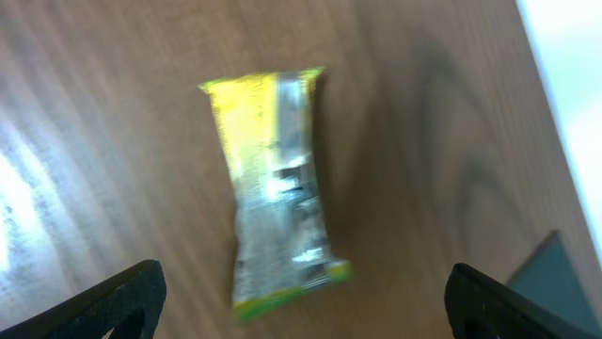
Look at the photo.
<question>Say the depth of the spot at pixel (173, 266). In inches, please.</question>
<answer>6.2 inches.</answer>
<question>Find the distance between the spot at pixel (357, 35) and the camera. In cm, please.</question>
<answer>18.8 centimetres.</answer>
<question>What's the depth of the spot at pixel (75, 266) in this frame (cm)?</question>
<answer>14.4 centimetres.</answer>
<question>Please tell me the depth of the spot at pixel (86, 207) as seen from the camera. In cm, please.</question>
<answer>14.4 centimetres.</answer>
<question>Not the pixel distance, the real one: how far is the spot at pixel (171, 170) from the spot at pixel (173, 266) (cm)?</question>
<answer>5.0 centimetres.</answer>
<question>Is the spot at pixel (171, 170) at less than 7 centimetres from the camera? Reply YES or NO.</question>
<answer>NO.</answer>
